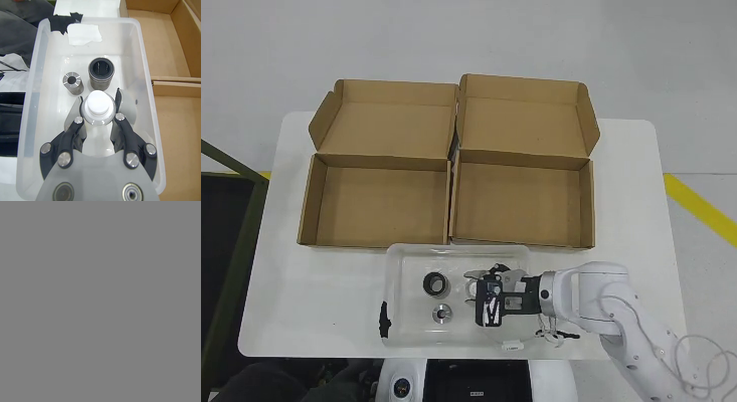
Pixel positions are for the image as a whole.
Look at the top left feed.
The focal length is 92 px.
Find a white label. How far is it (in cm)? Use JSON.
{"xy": [84, 35], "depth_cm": 20.4}
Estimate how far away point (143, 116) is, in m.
0.158
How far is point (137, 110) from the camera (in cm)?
17.6
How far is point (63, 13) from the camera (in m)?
0.306
